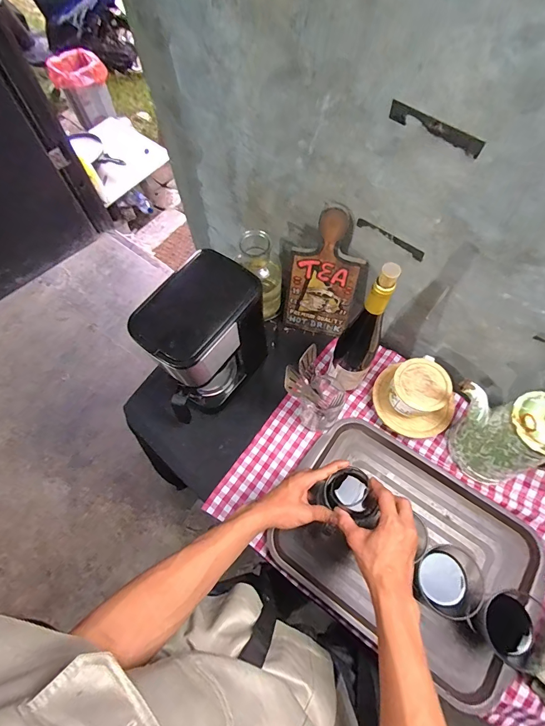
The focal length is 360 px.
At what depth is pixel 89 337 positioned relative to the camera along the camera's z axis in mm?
1554

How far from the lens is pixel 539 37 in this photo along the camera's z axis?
1.052 ft

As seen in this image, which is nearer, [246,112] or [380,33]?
[380,33]

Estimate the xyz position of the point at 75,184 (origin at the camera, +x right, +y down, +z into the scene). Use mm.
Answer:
(-864, -781, 1595)

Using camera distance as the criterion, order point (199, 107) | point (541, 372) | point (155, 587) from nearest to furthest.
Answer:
point (155, 587) → point (541, 372) → point (199, 107)

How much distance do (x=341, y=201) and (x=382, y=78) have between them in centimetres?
18.6

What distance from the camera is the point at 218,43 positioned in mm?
536

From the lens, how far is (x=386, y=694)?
35.5 cm

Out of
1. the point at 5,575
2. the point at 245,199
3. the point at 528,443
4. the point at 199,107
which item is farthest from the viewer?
the point at 5,575

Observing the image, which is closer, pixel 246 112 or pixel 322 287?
pixel 246 112

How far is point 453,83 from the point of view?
1.273ft

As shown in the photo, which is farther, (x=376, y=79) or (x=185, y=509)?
(x=185, y=509)

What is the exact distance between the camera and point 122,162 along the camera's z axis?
2.057 m

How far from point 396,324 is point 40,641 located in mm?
699

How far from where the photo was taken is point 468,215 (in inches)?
19.15

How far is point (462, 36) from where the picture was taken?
0.357 meters

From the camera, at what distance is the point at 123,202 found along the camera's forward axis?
2149 mm

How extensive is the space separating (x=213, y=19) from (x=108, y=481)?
1.320 metres

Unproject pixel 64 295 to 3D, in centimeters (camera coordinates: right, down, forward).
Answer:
(-92.9, -30.2, 162.8)

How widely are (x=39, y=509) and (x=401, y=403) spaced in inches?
50.17

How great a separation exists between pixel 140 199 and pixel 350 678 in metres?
2.413

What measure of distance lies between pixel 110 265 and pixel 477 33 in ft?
5.525

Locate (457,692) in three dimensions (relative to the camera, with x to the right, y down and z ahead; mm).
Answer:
(285, 507, 560)
